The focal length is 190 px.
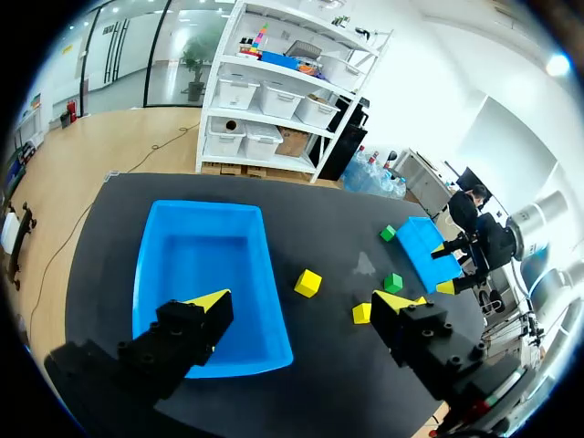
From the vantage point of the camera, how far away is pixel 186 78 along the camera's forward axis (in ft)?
5.718

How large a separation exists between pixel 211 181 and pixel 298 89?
5.240ft

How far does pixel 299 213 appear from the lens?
1.406 feet

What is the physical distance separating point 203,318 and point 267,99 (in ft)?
4.718

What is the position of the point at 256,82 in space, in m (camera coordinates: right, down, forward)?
(-0.328, -1.049, 1.126)

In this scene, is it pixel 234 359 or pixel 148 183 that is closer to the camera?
pixel 234 359

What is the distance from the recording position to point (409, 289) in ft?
1.340

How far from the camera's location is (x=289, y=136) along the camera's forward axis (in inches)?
62.35

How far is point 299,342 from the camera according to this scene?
0.801 feet

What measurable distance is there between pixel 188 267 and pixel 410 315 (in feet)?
0.935

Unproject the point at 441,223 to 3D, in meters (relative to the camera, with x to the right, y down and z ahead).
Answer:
(1.614, -0.001, 1.784)

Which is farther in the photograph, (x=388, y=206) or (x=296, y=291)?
(x=388, y=206)

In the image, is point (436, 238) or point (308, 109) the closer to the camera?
point (436, 238)

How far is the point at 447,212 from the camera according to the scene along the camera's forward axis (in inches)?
66.95

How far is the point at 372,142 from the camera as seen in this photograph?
233.5 cm

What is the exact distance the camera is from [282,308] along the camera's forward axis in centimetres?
27.2

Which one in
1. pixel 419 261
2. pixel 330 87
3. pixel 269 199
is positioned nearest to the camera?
pixel 269 199

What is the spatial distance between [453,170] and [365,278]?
13.095 feet

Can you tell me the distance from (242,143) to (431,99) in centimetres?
272.5

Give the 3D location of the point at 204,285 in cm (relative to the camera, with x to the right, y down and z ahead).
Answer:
(-14.0, 9.0, 24.5)

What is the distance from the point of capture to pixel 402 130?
226.9 centimetres

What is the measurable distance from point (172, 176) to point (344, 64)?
1.403 metres

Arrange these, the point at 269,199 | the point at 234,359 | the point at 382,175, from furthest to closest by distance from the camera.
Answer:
the point at 382,175 → the point at 269,199 → the point at 234,359
